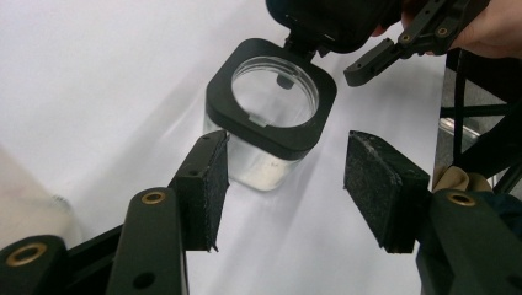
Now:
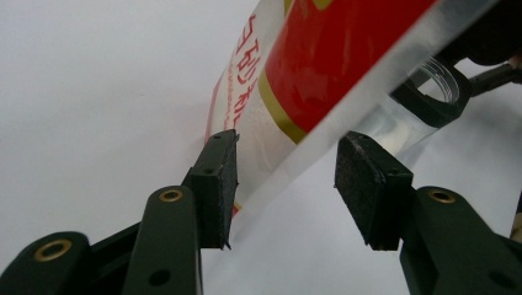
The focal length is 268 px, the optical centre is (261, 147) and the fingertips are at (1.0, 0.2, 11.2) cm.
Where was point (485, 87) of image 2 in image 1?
[371, 72]
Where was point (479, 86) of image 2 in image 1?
[362, 73]
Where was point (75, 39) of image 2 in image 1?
out of view
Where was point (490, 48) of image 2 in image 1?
[345, 31]
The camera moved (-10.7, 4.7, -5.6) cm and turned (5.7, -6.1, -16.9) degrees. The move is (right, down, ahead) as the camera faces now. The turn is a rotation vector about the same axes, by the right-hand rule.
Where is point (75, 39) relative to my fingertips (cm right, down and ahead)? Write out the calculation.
In image 1: out of view, so can't triangulate
Depth ≈ 24.0 cm
Right of the camera ≈ -16.8 cm
Down from the camera ≈ -9.8 cm
From the fingertips = (right, down, depth) − fingertips = (-16.8, -9.8, 24.0) − (1.0, 0.2, 11.2) = (-17.8, -10.0, 12.8) cm
If I closed now, would that point be between the fingertips? no
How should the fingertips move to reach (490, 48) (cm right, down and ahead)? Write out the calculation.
In image 1: (345, 31)
Lens distortion: small
Corrected for the turn = (345, 31) rotated by (-5.7, 6.1, 16.9) degrees = (401, 90)
Parallax in x = 401 − 490 = -89 px
Pixels from centre = 401 − 261 = 140 px
Depth = (focal length × move right − pixels from centre × move ahead) ÷ parallax = (268 × (-10.7) − 140 × (-5.6)) ÷ (-89) = (-2867.6 − (-784)) ÷ (-89) = -2083.6 ÷ (-89) = 23.4 cm
Right of the camera ≈ 20.2 cm
Down from the camera ≈ -8.8 cm
From the fingertips = (right, down, depth) − fingertips = (20.2, -8.8, 23.4) − (1.0, 0.2, 11.2) = (19.2, -9.0, 12.2) cm
If I closed now, would that point be between the fingertips? no
